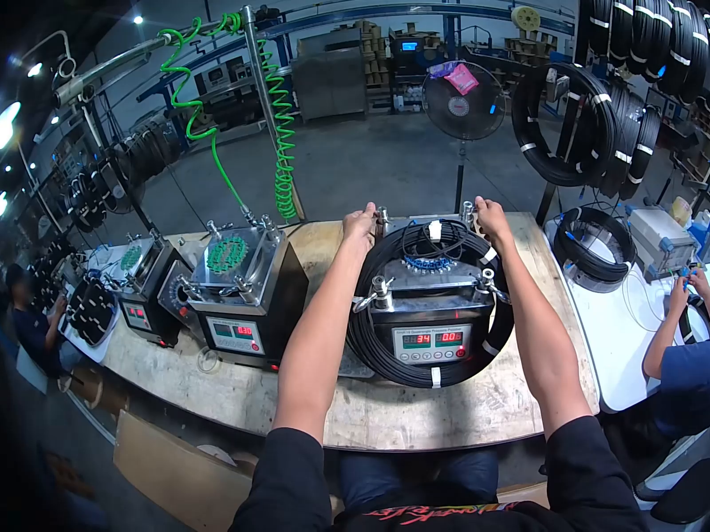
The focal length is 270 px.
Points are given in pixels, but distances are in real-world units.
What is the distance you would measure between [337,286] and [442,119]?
51.09 inches

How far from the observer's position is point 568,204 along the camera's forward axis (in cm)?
181.2

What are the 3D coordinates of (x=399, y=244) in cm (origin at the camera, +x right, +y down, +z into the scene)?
(7.2, -3.5, 43.9)

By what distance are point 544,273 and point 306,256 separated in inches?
30.32

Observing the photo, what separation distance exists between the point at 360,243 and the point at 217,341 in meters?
0.447

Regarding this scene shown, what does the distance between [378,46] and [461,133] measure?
471.6 cm

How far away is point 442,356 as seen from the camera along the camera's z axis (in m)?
0.497

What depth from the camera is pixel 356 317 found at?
46.9cm

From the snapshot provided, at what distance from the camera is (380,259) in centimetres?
44.8

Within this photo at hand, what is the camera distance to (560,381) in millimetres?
249

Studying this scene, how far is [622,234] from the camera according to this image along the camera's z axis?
0.602 meters

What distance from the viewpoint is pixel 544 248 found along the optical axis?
0.728 m

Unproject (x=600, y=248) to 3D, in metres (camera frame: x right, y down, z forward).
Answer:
(0.885, -0.048, 0.693)

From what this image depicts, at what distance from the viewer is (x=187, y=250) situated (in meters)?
0.841

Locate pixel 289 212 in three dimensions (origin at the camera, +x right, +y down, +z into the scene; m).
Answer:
(-0.253, -0.198, 1.002)

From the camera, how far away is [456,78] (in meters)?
0.913

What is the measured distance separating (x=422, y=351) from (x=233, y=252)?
1.492ft
